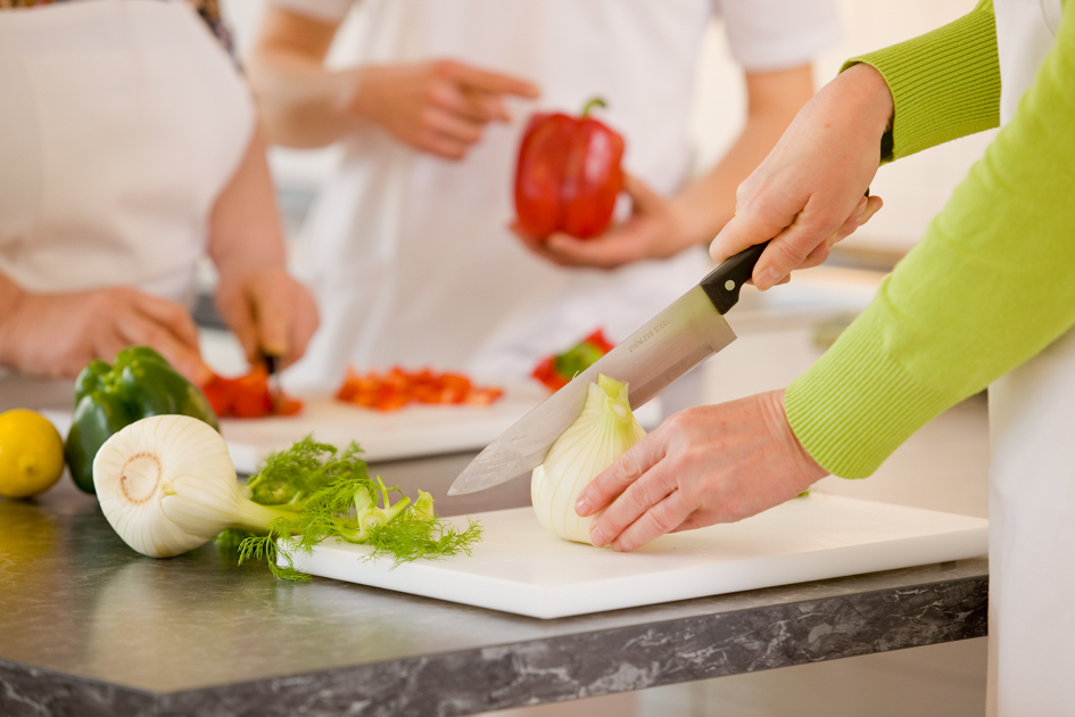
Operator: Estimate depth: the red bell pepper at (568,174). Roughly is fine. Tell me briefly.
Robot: The distance from the camera to the red bell pepper at (568,174) is 1.6m.
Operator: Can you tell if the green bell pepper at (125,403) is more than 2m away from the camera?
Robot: No
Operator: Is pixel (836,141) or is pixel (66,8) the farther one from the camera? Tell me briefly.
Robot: Of pixel (836,141) and pixel (66,8), the one with the larger depth is pixel (66,8).
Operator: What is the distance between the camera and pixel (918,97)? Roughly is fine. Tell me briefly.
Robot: Pixel (918,97) appears at a camera distance of 1.0m.
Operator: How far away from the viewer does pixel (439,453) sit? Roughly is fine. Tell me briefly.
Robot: From the viewpoint of this photo, pixel (439,453) is 1.3m away.
